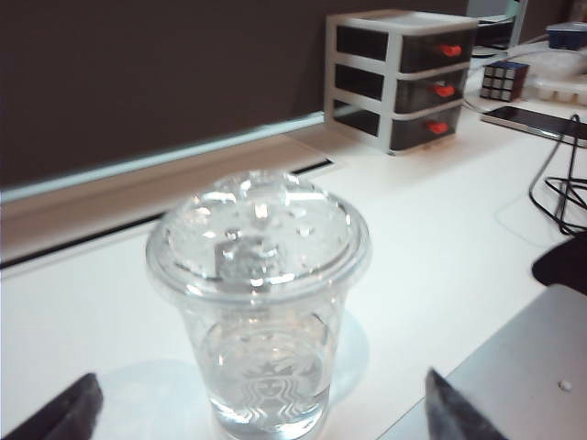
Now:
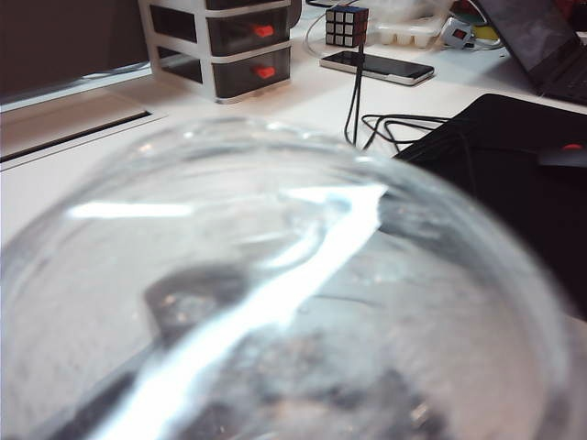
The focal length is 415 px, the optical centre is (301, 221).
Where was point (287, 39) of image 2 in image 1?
[460, 97]
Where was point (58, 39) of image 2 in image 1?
[258, 92]
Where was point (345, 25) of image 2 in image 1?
[504, 80]
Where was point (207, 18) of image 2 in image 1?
[398, 80]
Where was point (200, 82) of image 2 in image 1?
[374, 134]
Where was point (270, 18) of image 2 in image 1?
[450, 79]
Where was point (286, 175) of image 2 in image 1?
[481, 235]
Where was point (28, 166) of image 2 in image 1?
hidden
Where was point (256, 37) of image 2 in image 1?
[436, 96]
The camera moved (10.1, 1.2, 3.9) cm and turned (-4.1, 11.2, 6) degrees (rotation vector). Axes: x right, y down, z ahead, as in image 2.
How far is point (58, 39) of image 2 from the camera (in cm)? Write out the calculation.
In image 1: (258, 92)
Lens distortion: small
Without the rotation = (258, 92) rotated by (4.1, -11.2, -6) degrees = (155, 62)
Parallax in x = 155 - 58 = 97 px
Pixels from centre = 155 - 301 = -146 px
Depth = (focal length * move right - pixels from centre * move ahead) / parallax = (415 * 10.1 - (-146) * 3.9) / 97 = (4191.5 - (-569.4)) / 97 = 4760.9 / 97 = 49.1 cm
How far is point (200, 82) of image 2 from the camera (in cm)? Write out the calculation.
In image 1: (374, 134)
Lens distortion: small
Without the rotation = (374, 134) rotated by (4.1, -11.2, -6) degrees = (282, 101)
Parallax in x = 282 - 200 = 82 px
Pixels from centre = 282 - 301 = -19 px
Depth = (focal length * move right - pixels from centre * move ahead) / parallax = (415 * 10.1 - (-19) * 3.9) / 82 = (4191.5 - (-74.1)) / 82 = 4265.6 / 82 = 52.0 cm
